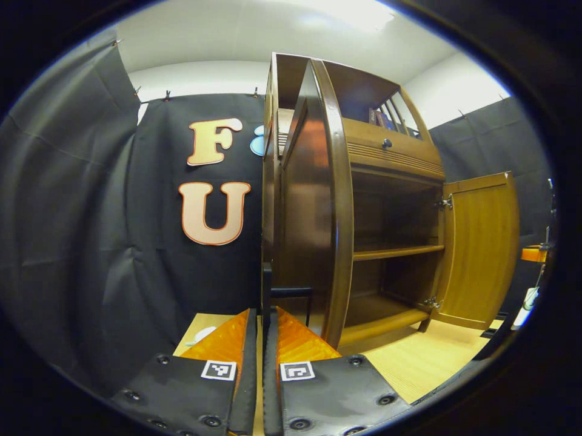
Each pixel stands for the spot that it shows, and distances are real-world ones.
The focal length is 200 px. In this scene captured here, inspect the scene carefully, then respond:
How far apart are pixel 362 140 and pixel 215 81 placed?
118.2 centimetres

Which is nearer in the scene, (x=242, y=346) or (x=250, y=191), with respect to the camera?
(x=242, y=346)

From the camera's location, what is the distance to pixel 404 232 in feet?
2.309

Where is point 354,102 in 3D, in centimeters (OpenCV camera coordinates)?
(35.1, -66.4, 78.6)

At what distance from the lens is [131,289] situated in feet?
2.077

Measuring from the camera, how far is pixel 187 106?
2.842 ft

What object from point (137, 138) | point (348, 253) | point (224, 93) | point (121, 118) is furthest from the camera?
point (224, 93)

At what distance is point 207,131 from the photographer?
883mm

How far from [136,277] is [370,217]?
3.745 ft

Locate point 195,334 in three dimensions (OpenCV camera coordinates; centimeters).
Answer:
(-33.4, 49.3, 52.8)

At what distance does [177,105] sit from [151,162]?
0.470m

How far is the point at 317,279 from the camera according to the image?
0.455 feet

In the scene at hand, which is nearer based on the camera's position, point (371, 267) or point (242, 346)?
point (242, 346)

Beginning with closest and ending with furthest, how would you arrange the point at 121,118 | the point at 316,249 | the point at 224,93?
1. the point at 316,249
2. the point at 121,118
3. the point at 224,93

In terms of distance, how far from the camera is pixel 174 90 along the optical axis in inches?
33.65

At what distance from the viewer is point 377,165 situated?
43.9cm

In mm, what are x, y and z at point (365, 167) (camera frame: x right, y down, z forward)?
(188, -140, 440)

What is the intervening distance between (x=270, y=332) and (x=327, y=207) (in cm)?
9.9

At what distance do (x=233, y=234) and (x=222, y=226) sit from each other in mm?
70

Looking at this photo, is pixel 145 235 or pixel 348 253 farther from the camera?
pixel 145 235

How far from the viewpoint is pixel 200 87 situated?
90.9cm

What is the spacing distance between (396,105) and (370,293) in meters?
1.042

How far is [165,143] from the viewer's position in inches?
32.74
